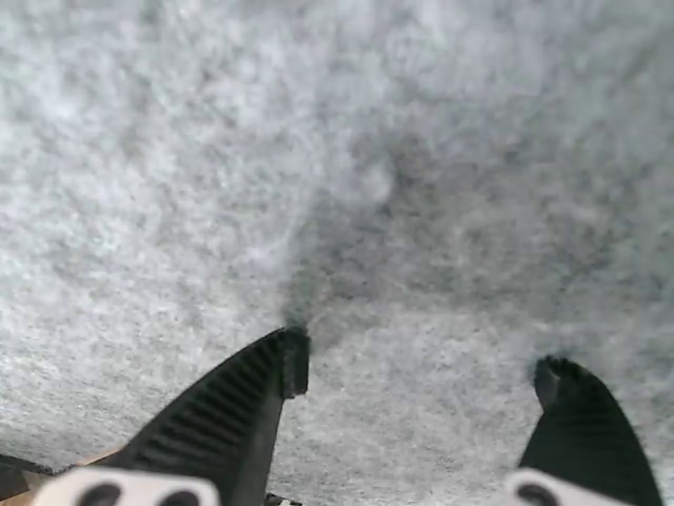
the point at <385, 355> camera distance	5in
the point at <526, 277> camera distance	4in
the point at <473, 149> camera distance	3in
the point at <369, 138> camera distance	4in
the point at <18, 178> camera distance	4in
